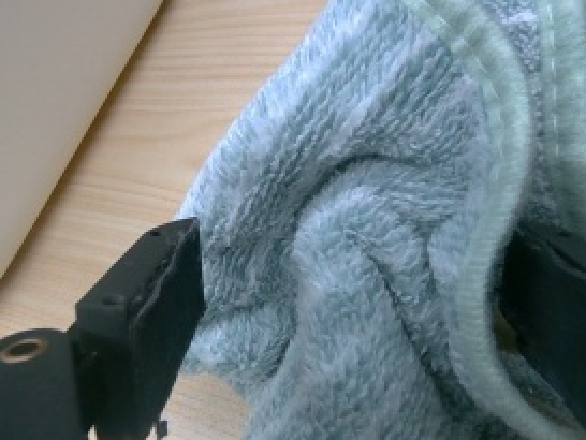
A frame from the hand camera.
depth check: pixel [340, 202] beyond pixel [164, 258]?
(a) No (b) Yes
b

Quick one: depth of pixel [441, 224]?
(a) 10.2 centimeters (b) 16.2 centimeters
a

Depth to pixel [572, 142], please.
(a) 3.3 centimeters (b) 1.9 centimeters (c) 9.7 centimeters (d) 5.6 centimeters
c

